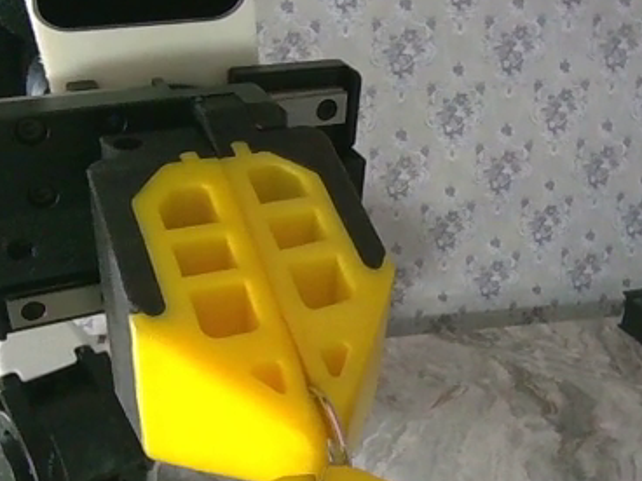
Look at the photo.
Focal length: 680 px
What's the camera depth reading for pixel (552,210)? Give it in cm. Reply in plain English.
In this image, the depth of pixel (552,210) is roughly 77.8 cm.
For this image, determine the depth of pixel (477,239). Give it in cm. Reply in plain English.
Pixel (477,239) has a depth from the camera of 77.6 cm.
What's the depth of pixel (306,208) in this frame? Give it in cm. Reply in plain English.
Pixel (306,208) sits 13.5 cm from the camera.
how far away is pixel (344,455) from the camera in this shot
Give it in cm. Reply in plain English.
Seen from the camera, pixel (344,455) lies at a depth of 10.8 cm.
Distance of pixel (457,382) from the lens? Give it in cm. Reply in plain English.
The camera is separated from pixel (457,382) by 65.4 cm.
